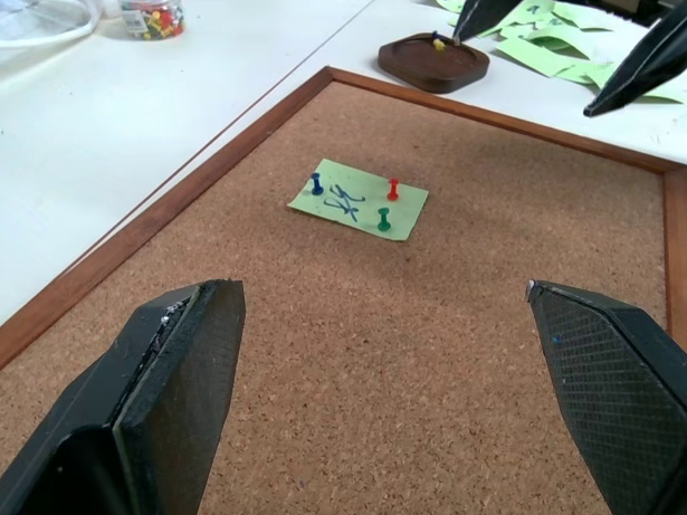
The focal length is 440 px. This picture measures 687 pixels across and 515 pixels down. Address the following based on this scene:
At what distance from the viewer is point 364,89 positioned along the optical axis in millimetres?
375

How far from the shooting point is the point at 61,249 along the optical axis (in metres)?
0.23

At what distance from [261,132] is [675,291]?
0.27 metres

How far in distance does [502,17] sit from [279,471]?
0.24 meters

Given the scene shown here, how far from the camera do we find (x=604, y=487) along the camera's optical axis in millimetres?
73

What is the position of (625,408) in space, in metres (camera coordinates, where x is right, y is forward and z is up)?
(0.045, 0.069, -0.024)

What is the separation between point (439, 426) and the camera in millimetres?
176

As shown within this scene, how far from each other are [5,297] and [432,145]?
10.78 inches

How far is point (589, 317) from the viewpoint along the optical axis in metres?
0.08

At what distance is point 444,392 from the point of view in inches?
7.34

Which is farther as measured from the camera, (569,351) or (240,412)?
(240,412)

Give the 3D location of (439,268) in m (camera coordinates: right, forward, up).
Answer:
(0.051, 0.236, -0.006)

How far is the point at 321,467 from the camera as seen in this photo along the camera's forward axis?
16.3 cm

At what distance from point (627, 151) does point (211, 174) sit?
300 millimetres

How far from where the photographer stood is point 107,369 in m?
0.06

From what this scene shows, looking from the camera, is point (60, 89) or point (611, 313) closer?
point (611, 313)

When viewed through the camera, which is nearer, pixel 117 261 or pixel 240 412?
pixel 240 412
